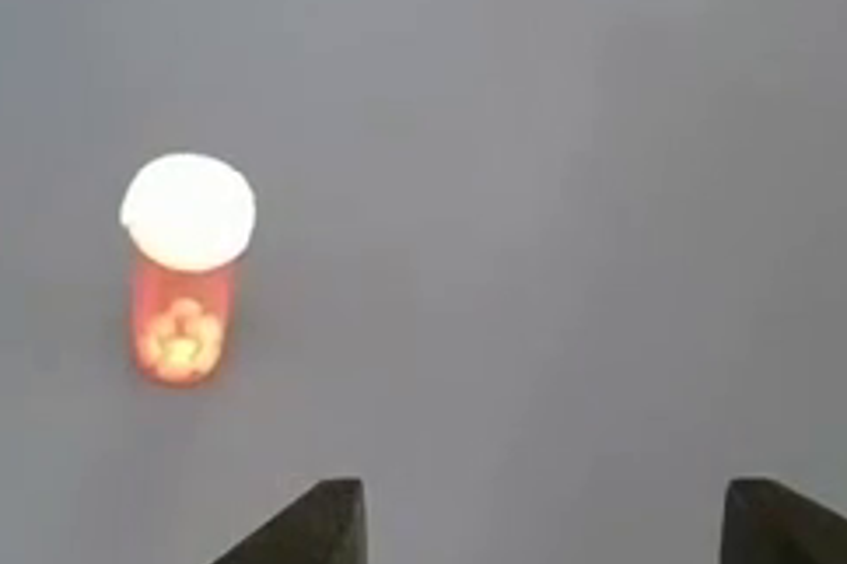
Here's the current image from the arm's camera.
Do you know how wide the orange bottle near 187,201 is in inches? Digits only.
0.9
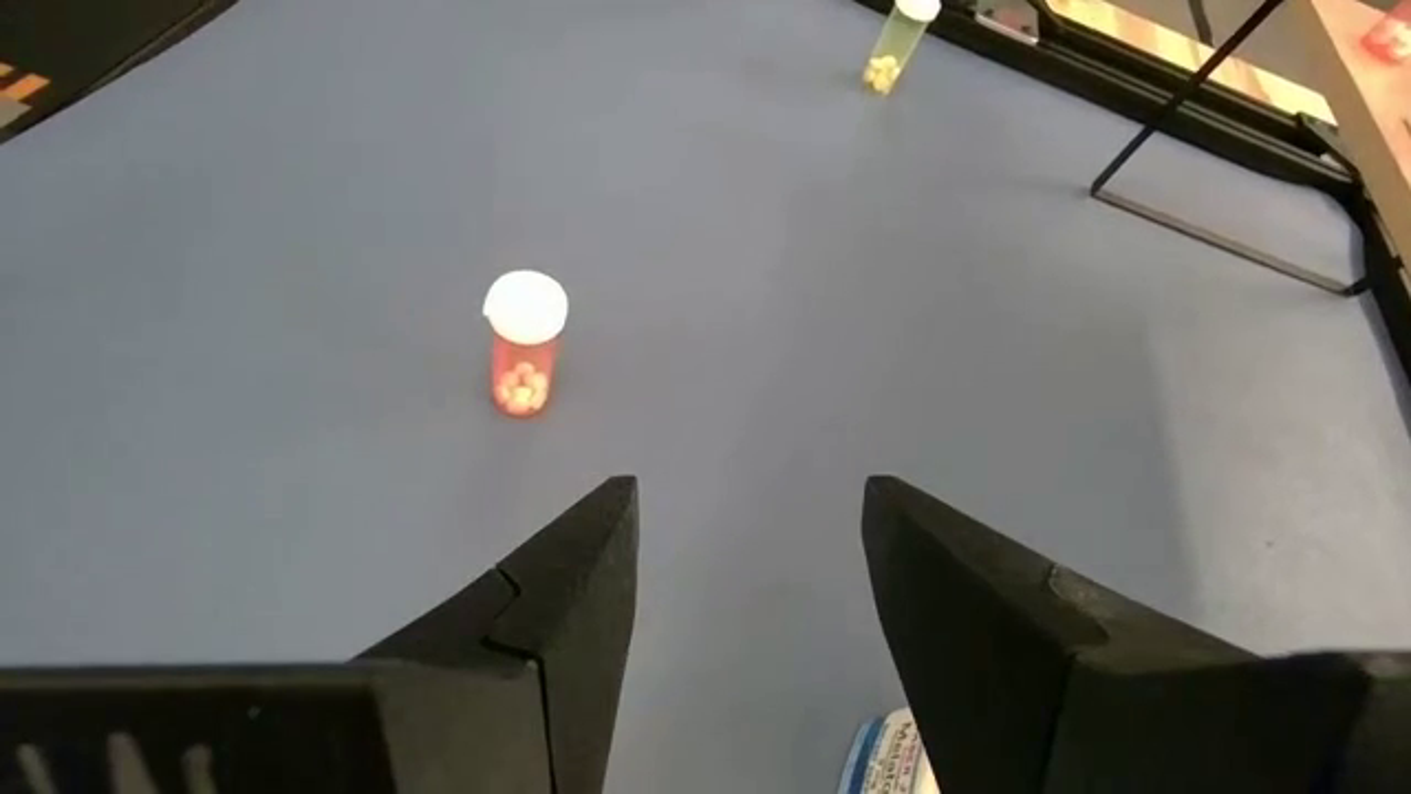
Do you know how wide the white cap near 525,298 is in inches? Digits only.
1.0
